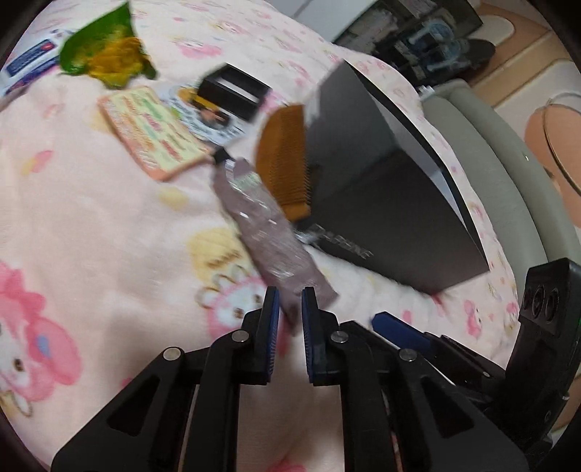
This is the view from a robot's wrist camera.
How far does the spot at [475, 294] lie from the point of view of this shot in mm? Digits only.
344
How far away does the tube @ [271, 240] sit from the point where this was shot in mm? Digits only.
141
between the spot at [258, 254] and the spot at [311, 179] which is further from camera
spot at [311, 179]
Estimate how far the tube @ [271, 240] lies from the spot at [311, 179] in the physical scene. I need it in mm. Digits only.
62
